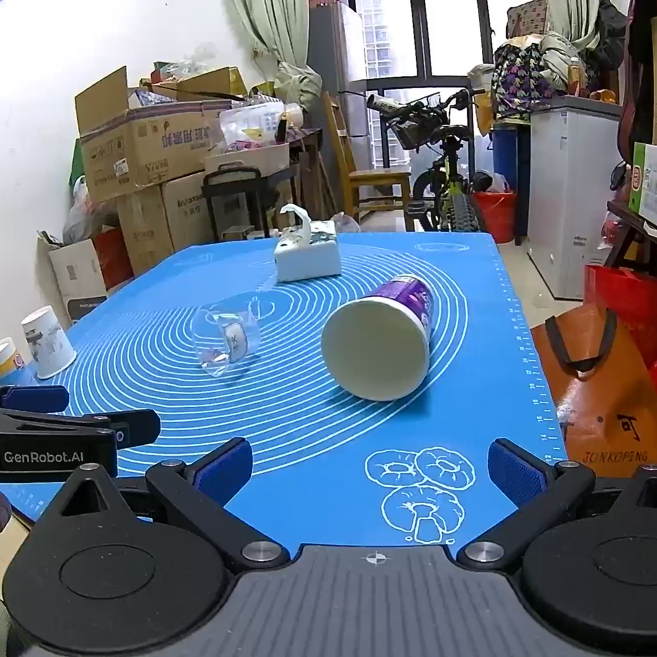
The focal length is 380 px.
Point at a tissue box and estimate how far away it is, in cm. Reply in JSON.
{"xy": [299, 259], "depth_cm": 50.4}
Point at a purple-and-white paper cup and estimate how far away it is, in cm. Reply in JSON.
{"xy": [375, 340], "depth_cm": 26.8}
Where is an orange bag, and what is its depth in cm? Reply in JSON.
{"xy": [605, 397], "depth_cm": 55.9}
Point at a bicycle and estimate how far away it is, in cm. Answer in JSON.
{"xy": [420, 124], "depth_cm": 133.7}
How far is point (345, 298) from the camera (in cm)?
45.9
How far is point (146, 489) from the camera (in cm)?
7.5
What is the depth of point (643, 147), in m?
0.715
